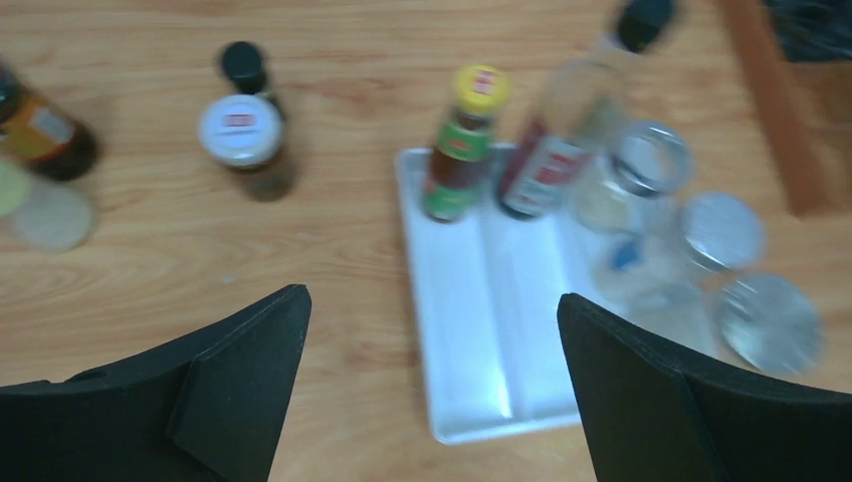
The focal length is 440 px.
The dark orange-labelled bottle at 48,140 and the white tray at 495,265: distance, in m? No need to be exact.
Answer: 0.42 meters or so.
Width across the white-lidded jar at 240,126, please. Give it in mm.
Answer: Looks like 61 millimeters.
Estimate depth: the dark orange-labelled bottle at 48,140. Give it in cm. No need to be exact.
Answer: About 37 centimeters from the camera.
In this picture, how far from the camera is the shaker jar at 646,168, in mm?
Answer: 367 millimeters or so.
